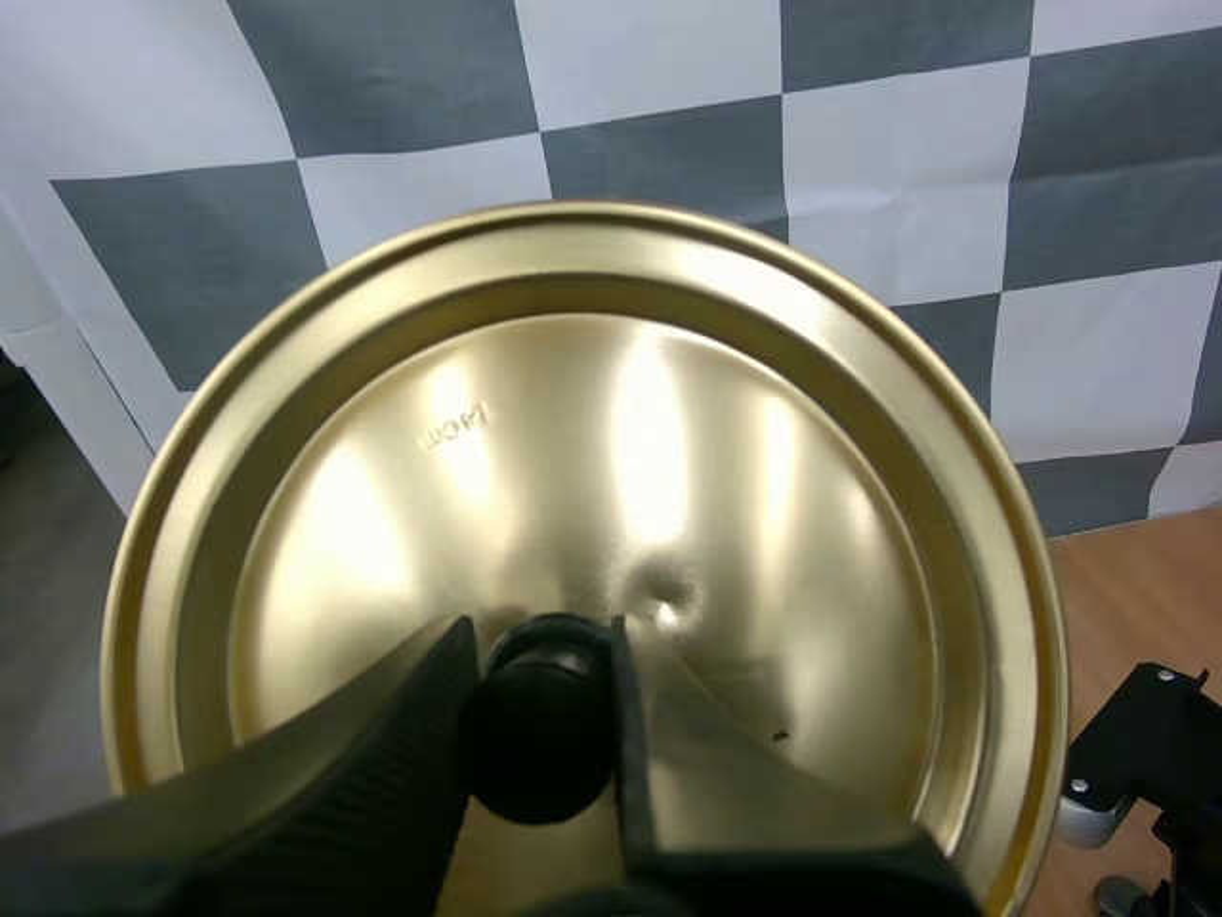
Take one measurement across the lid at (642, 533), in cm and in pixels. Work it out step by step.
Actual size ~ 17.3 cm
Edge pixels: (155, 464), (1055, 593)
Size in the image = sqrt((1055 - 155)**2 + (593 - 464)**2) = 909 px
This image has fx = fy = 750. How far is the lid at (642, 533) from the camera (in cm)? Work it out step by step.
Distance = focal length * actual size / size in the image = 750 * 17.3 / 909 = 14.3 cm
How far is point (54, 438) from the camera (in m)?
2.530
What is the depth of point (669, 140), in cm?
48.4
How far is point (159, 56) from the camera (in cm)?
43.8
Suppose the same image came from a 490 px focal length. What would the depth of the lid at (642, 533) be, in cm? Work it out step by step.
Distance = focal length * actual size / size in the image = 490 * 17.3 / 909 = 9.3 cm
